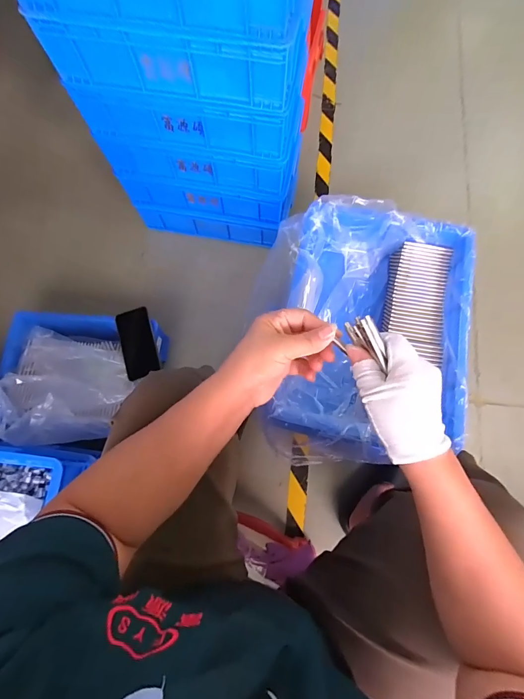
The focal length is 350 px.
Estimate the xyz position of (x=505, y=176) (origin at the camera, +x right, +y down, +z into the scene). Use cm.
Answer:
(107.2, -76.0, 152.1)

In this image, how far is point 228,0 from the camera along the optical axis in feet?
1.464

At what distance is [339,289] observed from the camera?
701mm

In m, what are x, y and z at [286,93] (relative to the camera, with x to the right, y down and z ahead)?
(0.039, -0.414, 0.559)

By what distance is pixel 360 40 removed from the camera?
44.38 inches

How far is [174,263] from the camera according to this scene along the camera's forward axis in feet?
3.147

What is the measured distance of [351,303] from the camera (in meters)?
0.701

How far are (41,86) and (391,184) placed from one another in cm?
128.2

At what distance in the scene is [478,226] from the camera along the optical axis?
1638 millimetres

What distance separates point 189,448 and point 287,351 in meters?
0.132

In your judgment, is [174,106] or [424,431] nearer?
[424,431]

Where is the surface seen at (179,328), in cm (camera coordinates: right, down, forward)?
(-24.1, -6.2, 101.3)

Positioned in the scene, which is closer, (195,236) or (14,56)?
(195,236)

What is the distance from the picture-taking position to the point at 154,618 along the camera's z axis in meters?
0.239

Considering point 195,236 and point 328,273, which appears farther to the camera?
point 195,236

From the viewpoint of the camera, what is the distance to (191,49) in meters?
0.507

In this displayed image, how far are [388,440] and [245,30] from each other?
1.836 ft

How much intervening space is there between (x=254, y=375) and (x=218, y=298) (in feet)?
2.460

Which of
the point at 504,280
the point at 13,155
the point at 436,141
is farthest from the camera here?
the point at 504,280

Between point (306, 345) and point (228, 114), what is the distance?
1.635 ft

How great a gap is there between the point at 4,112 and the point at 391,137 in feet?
4.228

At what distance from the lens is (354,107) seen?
1.037m

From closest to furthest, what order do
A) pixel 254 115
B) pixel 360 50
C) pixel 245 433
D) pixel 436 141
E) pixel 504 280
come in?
pixel 254 115, pixel 245 433, pixel 436 141, pixel 360 50, pixel 504 280
